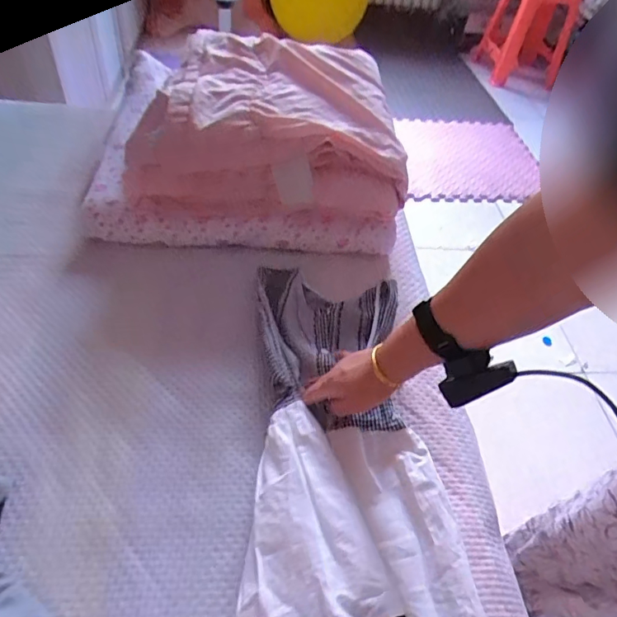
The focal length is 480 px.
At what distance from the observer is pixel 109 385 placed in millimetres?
669

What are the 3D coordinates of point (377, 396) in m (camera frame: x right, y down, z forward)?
(0.080, 0.102, 0.562)

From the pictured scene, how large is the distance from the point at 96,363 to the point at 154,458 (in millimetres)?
185

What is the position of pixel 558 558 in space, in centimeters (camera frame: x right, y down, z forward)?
(34.6, 34.6, 66.7)

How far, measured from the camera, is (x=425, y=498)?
0.55 metres

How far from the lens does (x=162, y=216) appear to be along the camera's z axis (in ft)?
2.75

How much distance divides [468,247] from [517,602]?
140.8 centimetres

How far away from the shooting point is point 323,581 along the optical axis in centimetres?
45.9

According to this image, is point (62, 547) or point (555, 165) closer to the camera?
point (62, 547)

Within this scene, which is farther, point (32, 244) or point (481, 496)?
point (32, 244)

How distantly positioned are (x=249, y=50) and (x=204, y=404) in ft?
2.31

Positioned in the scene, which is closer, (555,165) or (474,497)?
(474,497)

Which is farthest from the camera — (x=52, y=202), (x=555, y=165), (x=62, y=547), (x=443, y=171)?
(x=555, y=165)

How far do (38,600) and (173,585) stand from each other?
0.436 feet

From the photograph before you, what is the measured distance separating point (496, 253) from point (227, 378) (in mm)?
410

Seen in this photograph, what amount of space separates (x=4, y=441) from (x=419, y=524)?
0.52 m

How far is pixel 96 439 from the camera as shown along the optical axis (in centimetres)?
61.4

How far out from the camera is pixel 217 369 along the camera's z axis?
694 mm

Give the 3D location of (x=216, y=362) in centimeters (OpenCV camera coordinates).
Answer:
(-13.5, 7.9, 70.8)

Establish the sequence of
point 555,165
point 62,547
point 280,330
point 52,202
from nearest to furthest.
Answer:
point 62,547 < point 280,330 < point 52,202 < point 555,165

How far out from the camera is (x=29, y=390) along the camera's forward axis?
2.150 feet

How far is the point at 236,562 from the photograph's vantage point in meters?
0.54

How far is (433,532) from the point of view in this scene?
0.53 m
